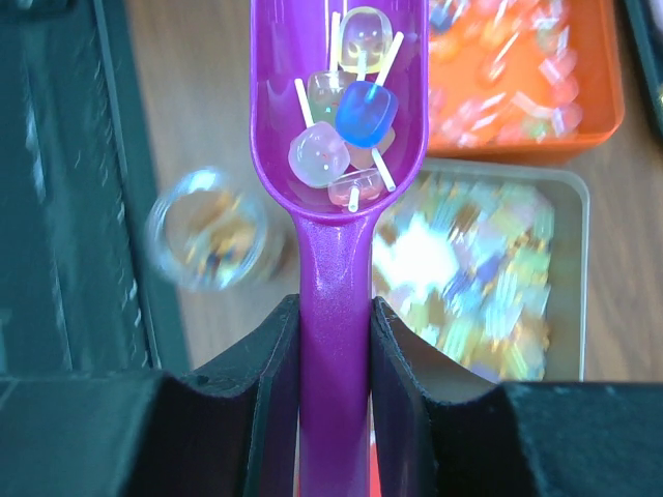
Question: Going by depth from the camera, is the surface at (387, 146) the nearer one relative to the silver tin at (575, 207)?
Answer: Yes.

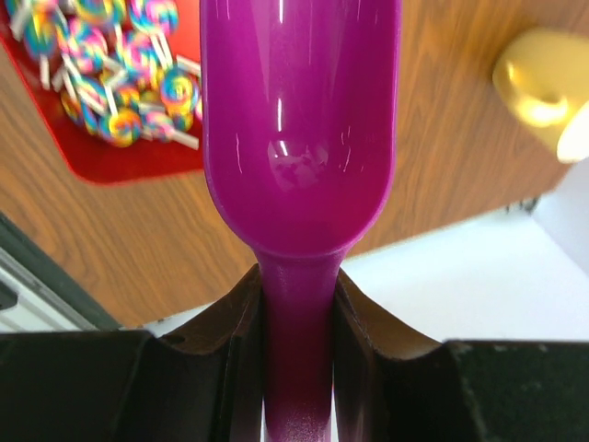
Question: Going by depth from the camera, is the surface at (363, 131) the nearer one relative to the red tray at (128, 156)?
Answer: Yes.

